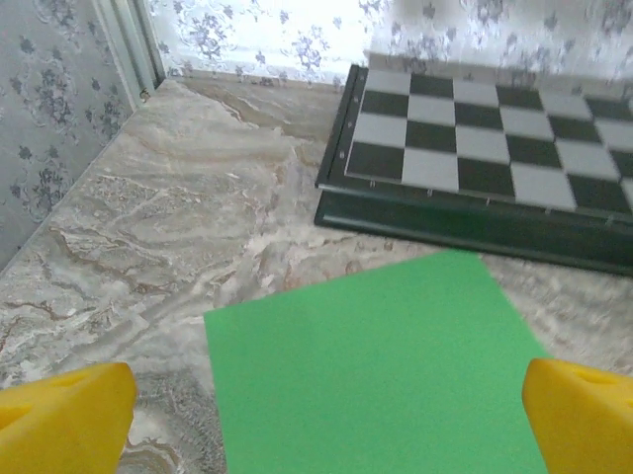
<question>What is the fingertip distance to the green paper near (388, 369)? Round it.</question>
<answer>15 cm</answer>
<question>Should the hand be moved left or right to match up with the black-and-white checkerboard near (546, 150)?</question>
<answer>right</answer>
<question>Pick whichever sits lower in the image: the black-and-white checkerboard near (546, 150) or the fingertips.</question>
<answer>the fingertips</answer>
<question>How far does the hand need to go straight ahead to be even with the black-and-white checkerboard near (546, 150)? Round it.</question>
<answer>24 cm</answer>
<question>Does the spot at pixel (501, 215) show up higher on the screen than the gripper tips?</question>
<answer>yes</answer>
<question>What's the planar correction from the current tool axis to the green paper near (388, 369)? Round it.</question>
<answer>4 cm right; 10 cm down</answer>
